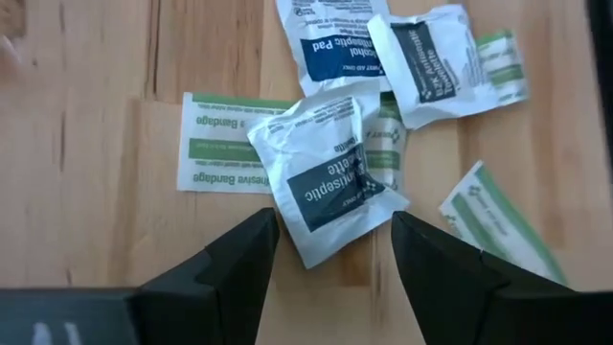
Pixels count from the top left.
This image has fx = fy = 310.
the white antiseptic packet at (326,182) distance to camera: 109 millimetres
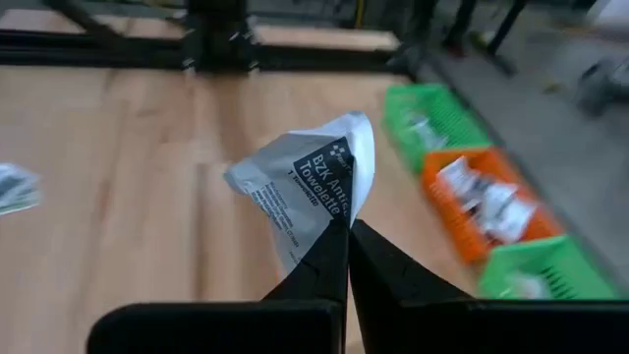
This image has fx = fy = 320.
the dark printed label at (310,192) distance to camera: 114 millimetres
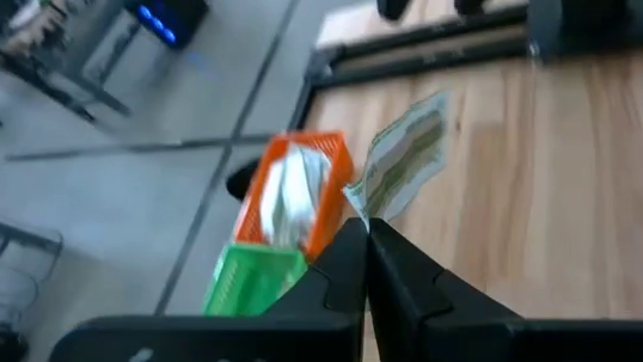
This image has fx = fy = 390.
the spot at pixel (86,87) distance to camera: 2915 millimetres
